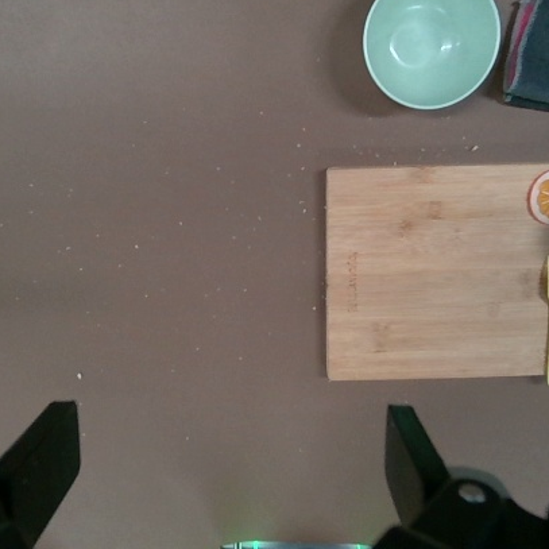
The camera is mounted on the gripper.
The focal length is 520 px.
- what in-plane offset gets the end effector aligned with the blue bowl near [432, 29] in the wrist cam view
Use a full sentence.
- Before approaching the blue bowl near [432, 29], the arm must first move 16.5 cm to the right and 20.7 cm up.
- Checking: how far is the wooden cutting board near [437, 251] from my camera right now? Use a full sentence.
- Relative to the camera, the wooden cutting board near [437, 251] sits at a depth of 54.4 cm.
- I'm aiming for the wooden cutting board near [437, 251]: left or right from here? Use a full sentence.
- Relative to my fingers, the wooden cutting board near [437, 251] is on my right.
- How far ahead of the fingertips, along the approach axis, is the blue bowl near [432, 29]? Use a full sentence.
- To be level with the blue bowl near [432, 29], the gripper must still advance 35.0 cm.
